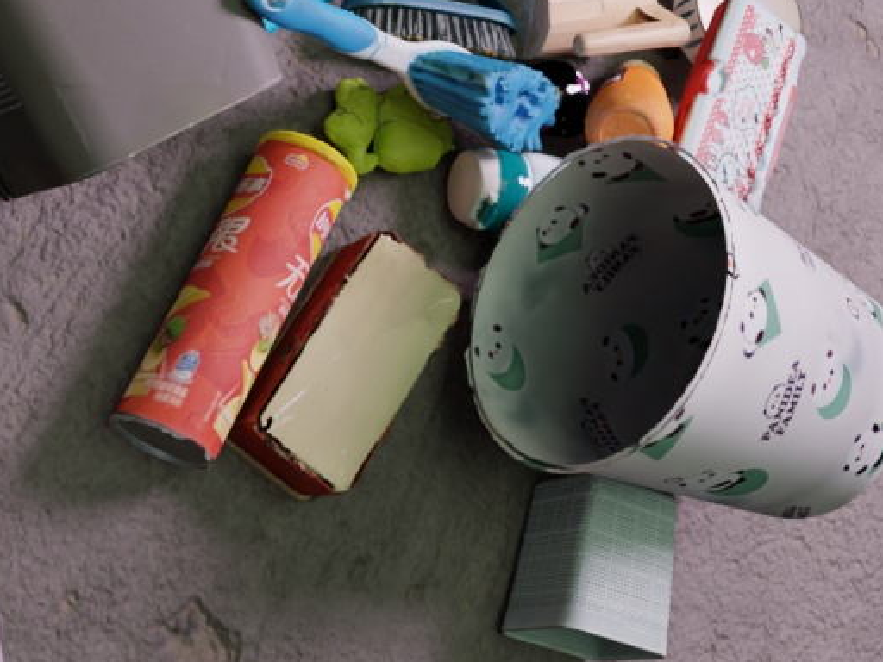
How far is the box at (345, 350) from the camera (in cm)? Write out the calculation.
Edge pixels: (415, 249), (271, 480)
Actual size across the line of sight ~ 18.0 cm
Apparent size = sqrt((415 - 271)**2 + (480 - 249)**2) = 272 px
Focal length ~ 1580 px
Distance = focal length * actual size / apparent size = 1580 * 18.0 / 272 = 104.6 cm
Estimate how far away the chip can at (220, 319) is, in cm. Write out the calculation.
Edge pixels: (321, 139), (151, 455)
Actual size across the line of sight ~ 22.9 cm
Apparent size = sqrt((321 - 151)**2 + (455 - 139)**2) = 359 px
Distance = focal length * actual size / apparent size = 1580 * 22.9 / 359 = 100.8 cm
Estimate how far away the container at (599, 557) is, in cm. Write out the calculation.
Edge pixels: (585, 475), (585, 660)
Actual size across the line of sight ~ 13.0 cm
Apparent size = 660 - 475 = 185 px
Distance = focal length * actual size / apparent size = 1580 * 13.0 / 185 = 111.0 cm
